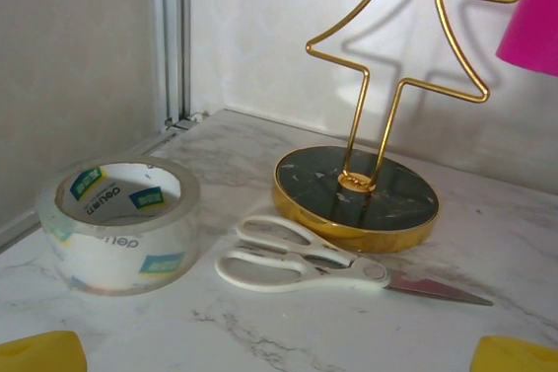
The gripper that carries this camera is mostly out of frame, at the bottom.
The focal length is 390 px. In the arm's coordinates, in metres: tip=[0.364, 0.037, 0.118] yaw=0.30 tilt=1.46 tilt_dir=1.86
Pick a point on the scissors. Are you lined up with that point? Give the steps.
Scissors: pixel (317, 262)
Spot straight below the gripper: below the image
Gap right in the image ~ 0.042 m
Gap up in the image ~ 0.161 m
Image right, in the arm's axes = (cos(yaw), sin(yaw)) = (cos(0.30), sin(0.30)) = (0.955, 0.296)
Image up, in the arm's axes = (-sin(yaw), cos(yaw)) = (-0.296, 0.955)
Move = gap right * image right + gap up * image up = 0.042 * (0.955, 0.296) + 0.161 * (-0.296, 0.955) = (-0.008, 0.166) m
Target = tip + move = (0.364, 0.037) + (-0.008, 0.166) = (0.356, 0.203) m
Length of the move = sqrt((-0.008)**2 + 0.166**2) = 0.166 m
Lined up (within 0.02 m)? 0.166 >= 0.02, so no
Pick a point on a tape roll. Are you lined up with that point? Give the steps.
Tape roll: pixel (118, 216)
Spot straight below the gripper: below the image
Gap right in the image ~ -0.114 m
Gap up in the image ~ 0.190 m
Image right, in the arm's axes = (cos(yaw), sin(yaw)) = (cos(0.30), sin(0.30)) = (0.955, 0.296)
Image up, in the arm's axes = (-sin(yaw), cos(yaw)) = (-0.296, 0.955)
Move = gap right * image right + gap up * image up = -0.114 * (0.955, 0.296) + 0.190 * (-0.296, 0.955) = (-0.165, 0.148) m
Target = tip + move = (0.364, 0.037) + (-0.165, 0.148) = (0.199, 0.185) m
Length of the move = sqrt((-0.165)**2 + 0.148**2) = 0.222 m
Lined up (within 0.02 m)? 0.222 >= 0.02, so no
